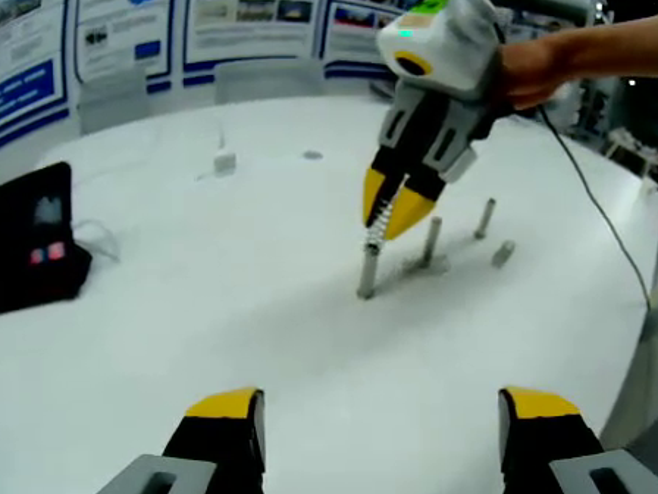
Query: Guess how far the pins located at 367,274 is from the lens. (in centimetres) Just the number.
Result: 27.3
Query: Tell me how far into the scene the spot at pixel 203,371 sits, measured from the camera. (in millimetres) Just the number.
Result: 220
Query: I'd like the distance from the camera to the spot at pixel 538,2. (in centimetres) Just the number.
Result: 151.8
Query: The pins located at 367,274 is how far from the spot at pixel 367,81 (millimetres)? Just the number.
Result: 2549
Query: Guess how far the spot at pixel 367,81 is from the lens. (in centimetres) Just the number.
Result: 237.2
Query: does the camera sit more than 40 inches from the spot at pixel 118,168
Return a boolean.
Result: false
